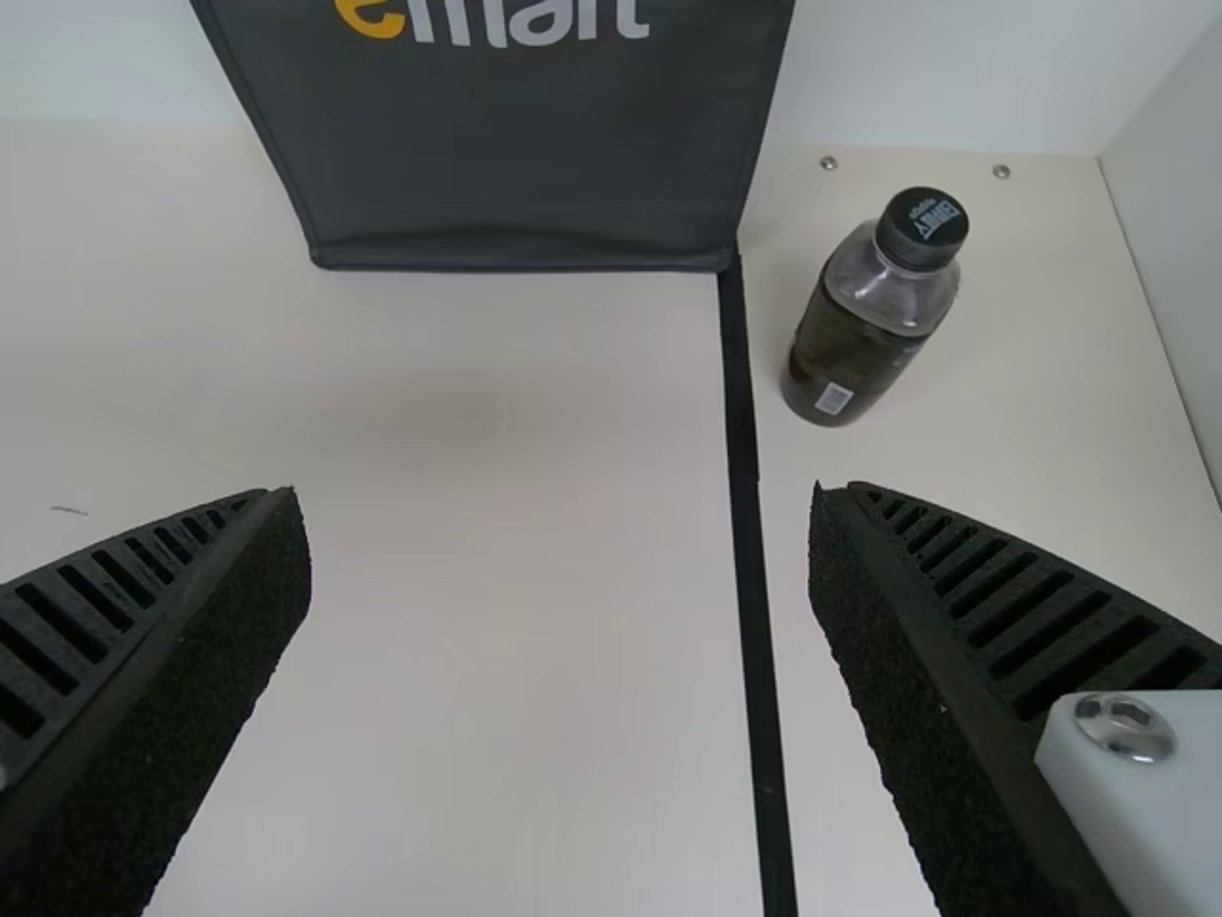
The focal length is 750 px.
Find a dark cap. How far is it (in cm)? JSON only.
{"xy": [923, 228], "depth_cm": 35.0}
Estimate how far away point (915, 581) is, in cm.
8.9
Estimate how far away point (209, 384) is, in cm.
48.3
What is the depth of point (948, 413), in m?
0.50
